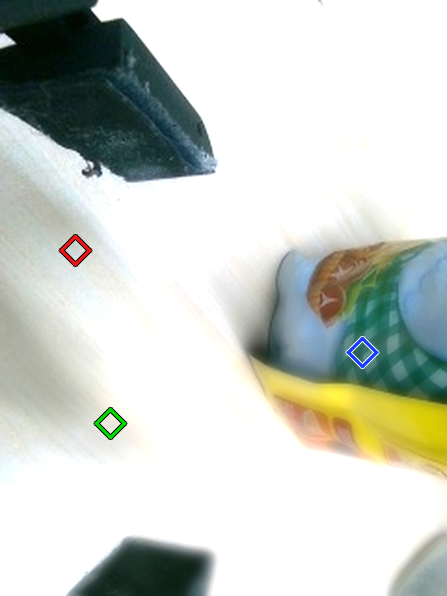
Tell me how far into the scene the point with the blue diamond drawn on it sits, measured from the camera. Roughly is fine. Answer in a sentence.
The point with the blue diamond drawn on it has a depth from the camera of 11 cm.

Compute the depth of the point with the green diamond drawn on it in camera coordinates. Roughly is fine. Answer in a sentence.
Judging by eye, the point with the green diamond drawn on it is 13 cm from the camera.

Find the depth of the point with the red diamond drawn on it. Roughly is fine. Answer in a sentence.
Seen from the camera, the point with the red diamond drawn on it lies at a depth of 12 cm.

